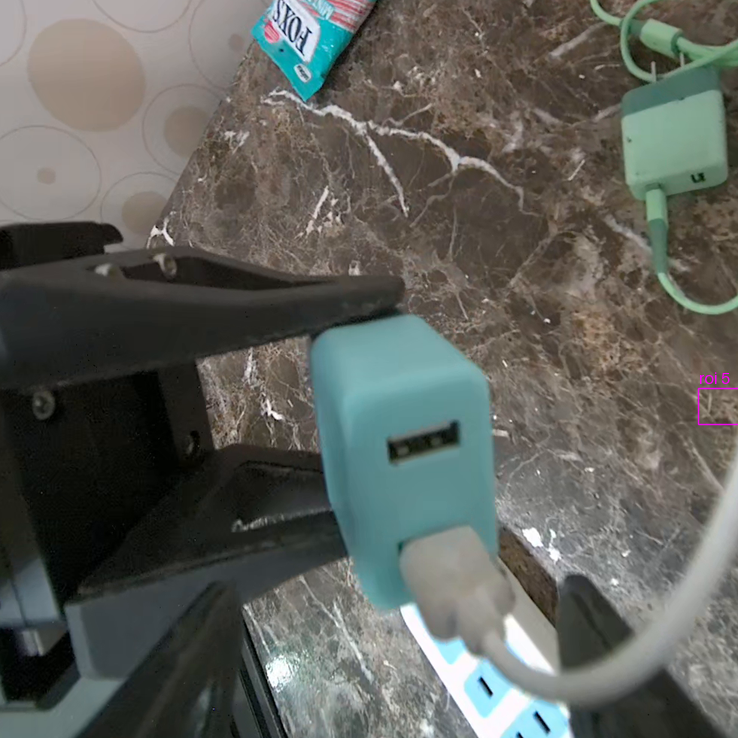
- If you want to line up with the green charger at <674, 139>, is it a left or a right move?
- Right
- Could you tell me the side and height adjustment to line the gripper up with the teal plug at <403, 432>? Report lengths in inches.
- 0.1 in right; 1.4 in up
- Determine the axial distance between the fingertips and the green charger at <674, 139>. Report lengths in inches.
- ~6.9 in
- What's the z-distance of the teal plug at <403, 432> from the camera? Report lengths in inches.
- ~3.2 in
